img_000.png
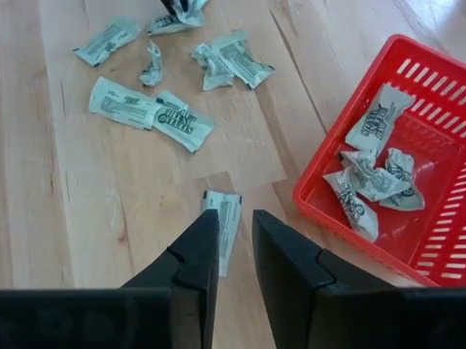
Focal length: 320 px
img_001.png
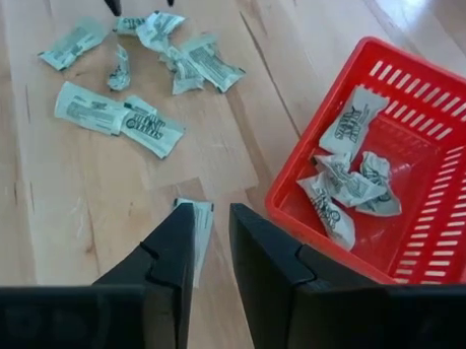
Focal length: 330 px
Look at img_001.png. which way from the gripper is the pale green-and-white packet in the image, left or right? left
